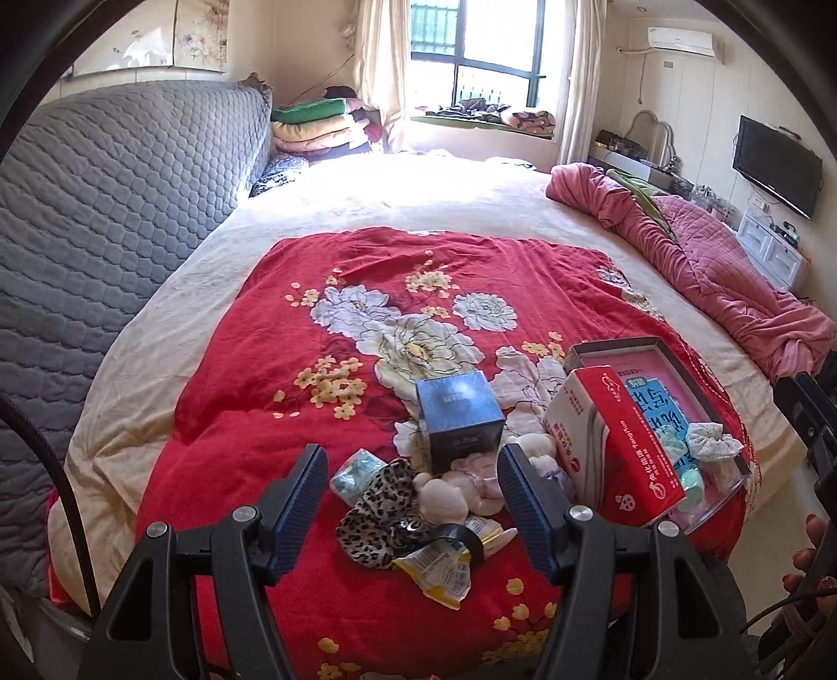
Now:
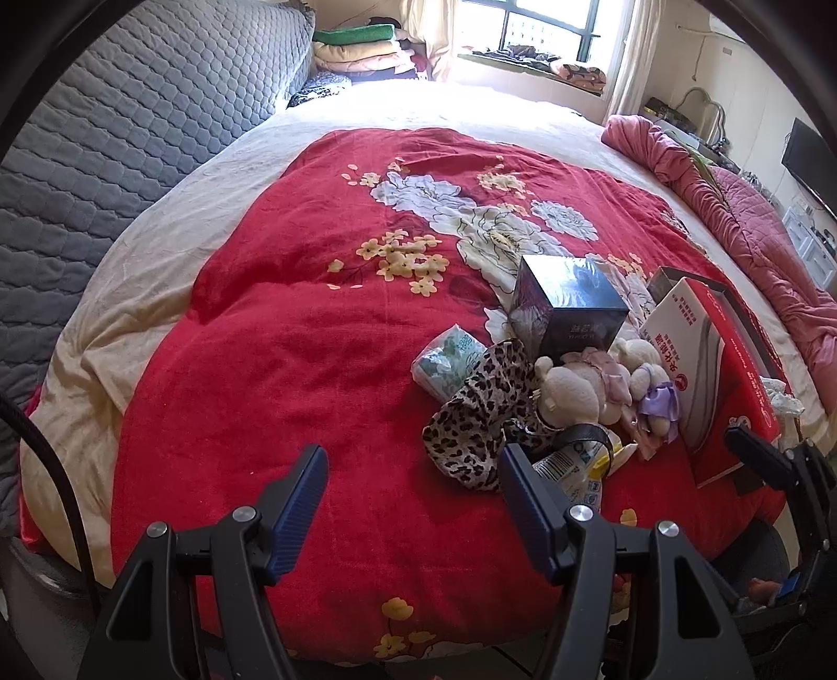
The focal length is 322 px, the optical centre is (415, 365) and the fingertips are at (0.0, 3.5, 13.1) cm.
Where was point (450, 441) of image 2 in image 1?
[355, 536]
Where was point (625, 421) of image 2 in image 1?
[507, 510]
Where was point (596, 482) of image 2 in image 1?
[464, 564]
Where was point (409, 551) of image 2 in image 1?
[332, 608]
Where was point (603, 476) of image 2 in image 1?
[472, 559]
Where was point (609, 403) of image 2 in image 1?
[485, 500]
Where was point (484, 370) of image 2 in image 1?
[375, 487]
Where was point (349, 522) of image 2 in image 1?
[293, 589]
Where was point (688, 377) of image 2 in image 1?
[580, 461]
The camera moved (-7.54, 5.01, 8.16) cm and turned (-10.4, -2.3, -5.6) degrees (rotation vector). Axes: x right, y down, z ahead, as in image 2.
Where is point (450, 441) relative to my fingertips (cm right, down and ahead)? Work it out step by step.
In image 1: (355, 536)
Lens distortion: too large to triangulate
Estimated depth ≈ 19.3 cm
Right of the camera = (x - centre x) × depth / focal length = (450 - 415) × 19.3 / 322 = 2.1 cm
Down from the camera = (y - centre y) × depth / focal length = (441 - 365) × 19.3 / 322 = 4.6 cm
Offset = (right, down, depth) - fingertips = (2.1, 4.6, 19.3) - (0.0, 3.5, 13.1) = (2.1, 1.1, 6.2) cm
If I closed now, would that point be between the fingertips? no
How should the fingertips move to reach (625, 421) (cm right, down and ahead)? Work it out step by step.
In image 1: (507, 510)
Lens distortion: too large to triangulate
Estimated depth ≈ 21.0 cm
Right of the camera ≈ 16.5 cm
Down from the camera ≈ 4.4 cm
Offset = (right, down, depth) - fingertips = (16.5, 4.4, 21.0) - (0.0, 3.5, 13.1) = (16.5, 0.9, 7.9) cm
If I closed now, would that point be between the fingertips? no
